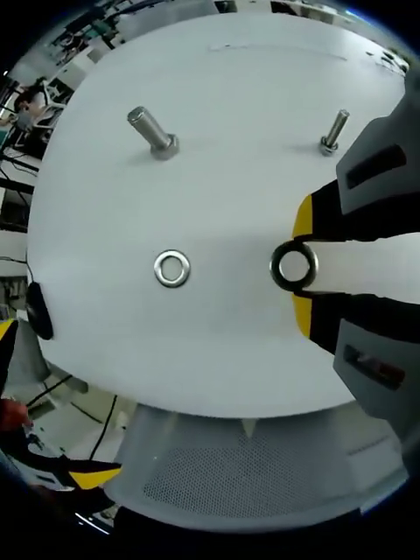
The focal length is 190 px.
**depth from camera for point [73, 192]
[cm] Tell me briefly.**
Approximately 19.8 centimeters.

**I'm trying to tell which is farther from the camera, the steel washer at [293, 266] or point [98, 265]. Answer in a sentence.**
The farther one is point [98, 265].

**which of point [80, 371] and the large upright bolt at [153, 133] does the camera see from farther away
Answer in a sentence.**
That would be point [80, 371].

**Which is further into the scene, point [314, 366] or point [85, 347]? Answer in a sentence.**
Point [85, 347] sits farther back.

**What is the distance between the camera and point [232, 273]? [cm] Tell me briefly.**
Looks like 15.4 centimeters.

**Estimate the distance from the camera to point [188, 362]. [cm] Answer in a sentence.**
It's 16.6 centimeters away.

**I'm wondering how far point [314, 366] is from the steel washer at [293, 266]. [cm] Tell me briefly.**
9.7 centimeters

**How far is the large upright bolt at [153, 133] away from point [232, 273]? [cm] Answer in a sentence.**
It comes to 14.5 centimeters.

